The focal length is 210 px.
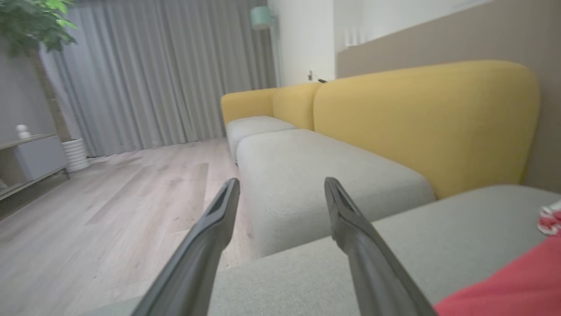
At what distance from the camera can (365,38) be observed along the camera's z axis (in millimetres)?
1679

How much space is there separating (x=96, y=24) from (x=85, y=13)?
17.0cm

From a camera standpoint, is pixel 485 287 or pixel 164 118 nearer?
pixel 485 287

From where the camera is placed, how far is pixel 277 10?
2829 millimetres

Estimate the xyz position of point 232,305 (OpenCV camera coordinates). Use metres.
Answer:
(-0.067, 0.192, 0.292)

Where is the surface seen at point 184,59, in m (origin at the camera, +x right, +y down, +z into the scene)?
(-1.395, -1.566, 3.081)

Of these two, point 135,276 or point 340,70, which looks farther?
point 340,70

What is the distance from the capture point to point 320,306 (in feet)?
0.89

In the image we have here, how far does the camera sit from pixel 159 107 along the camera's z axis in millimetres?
3174

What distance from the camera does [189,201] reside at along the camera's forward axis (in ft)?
4.73

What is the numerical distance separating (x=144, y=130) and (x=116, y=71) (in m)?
0.86

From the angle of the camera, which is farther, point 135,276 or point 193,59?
point 193,59

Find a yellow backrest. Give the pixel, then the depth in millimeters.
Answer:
(420, 123), 736 millimeters

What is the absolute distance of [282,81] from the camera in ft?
10.62

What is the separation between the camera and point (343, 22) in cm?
166.0

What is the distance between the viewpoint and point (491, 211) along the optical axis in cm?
41.8

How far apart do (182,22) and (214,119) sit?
4.557 feet

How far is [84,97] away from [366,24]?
3631 millimetres
